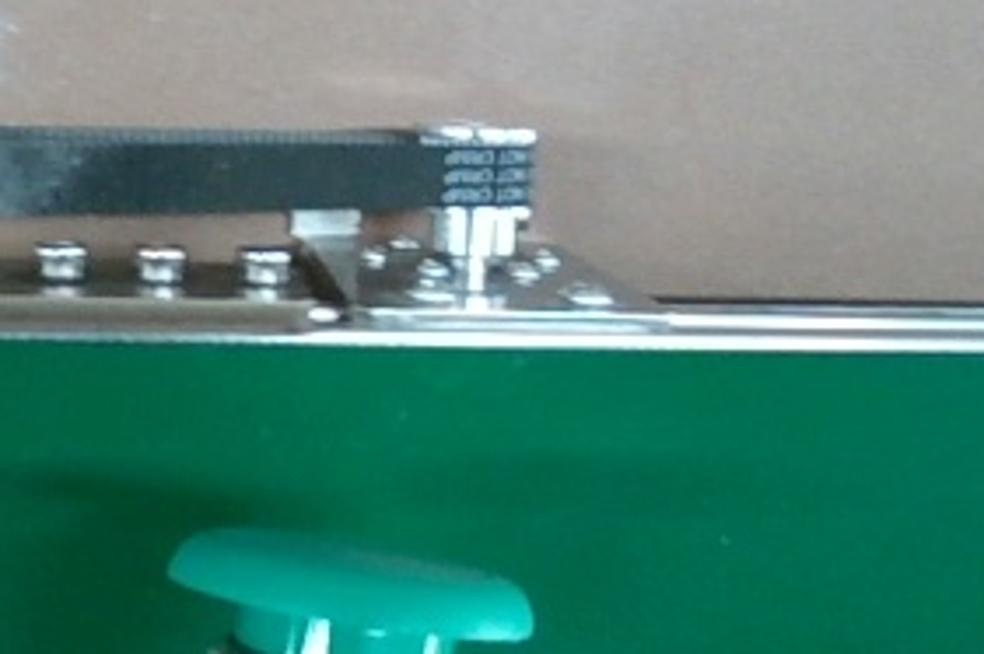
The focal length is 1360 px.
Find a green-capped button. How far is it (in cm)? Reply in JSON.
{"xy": [327, 606], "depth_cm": 13.4}
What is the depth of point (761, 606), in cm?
21.7
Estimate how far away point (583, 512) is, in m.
0.207
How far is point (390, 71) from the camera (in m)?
0.251
